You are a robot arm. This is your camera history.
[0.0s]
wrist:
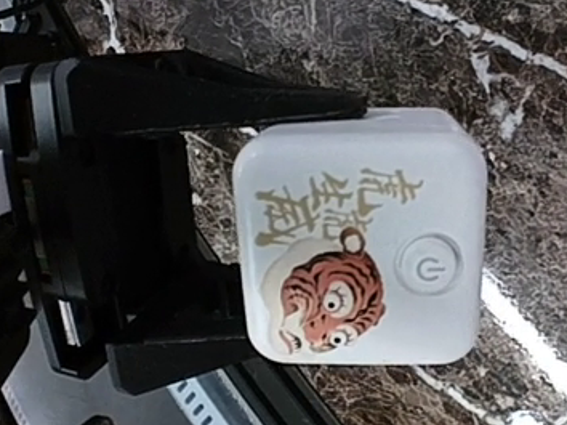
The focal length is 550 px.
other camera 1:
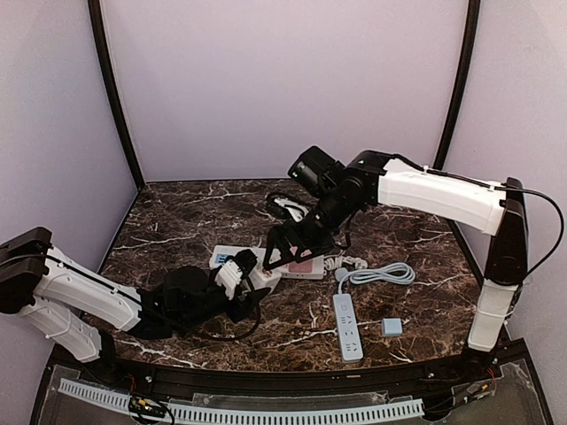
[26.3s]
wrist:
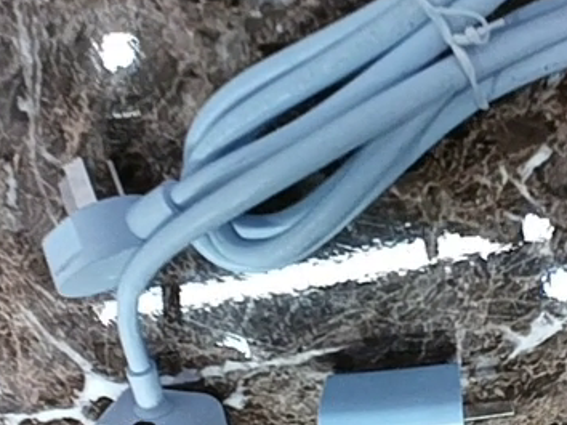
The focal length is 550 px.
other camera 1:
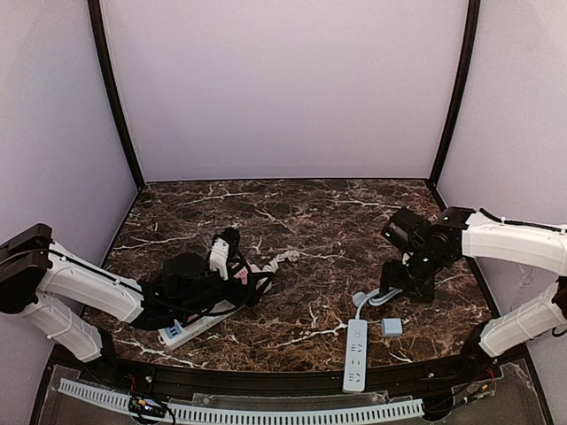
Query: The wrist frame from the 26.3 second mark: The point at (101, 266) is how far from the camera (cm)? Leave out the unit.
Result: 14.1
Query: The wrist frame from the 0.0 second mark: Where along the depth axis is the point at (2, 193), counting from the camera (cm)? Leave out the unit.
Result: 15.3
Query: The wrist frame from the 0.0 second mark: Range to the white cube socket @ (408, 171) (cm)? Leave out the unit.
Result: 11.2
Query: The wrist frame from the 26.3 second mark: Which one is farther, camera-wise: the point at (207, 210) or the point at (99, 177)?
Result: point at (99, 177)
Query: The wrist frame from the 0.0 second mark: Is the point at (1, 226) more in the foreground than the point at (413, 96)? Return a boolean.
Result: True
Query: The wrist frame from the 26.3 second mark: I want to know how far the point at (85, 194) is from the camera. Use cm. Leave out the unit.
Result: 14.8
